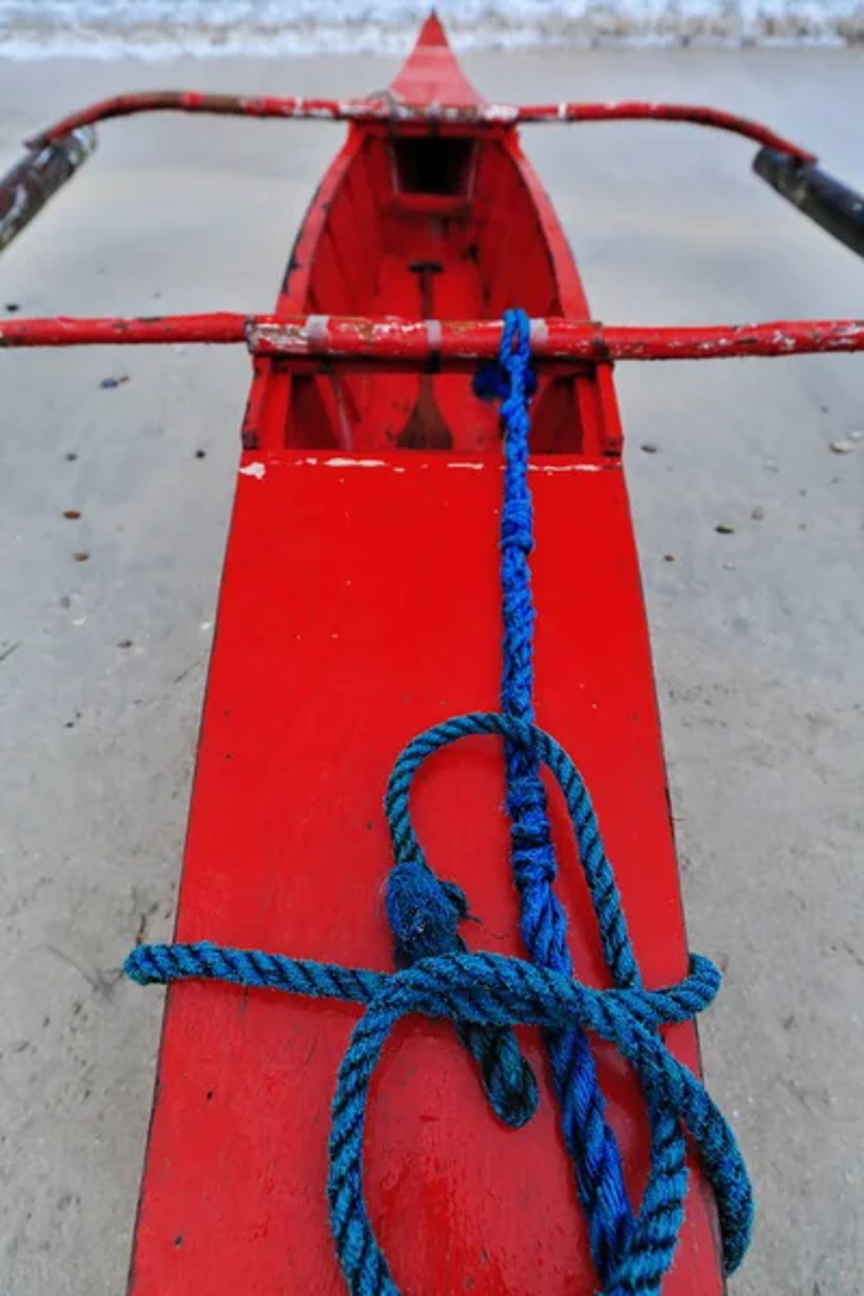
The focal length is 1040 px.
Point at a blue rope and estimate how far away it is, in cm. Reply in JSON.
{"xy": [543, 856], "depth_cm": 92.0}
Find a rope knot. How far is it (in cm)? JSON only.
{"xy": [424, 912], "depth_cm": 85.2}
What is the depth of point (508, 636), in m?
1.058
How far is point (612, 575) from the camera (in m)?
1.132
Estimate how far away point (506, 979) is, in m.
0.808
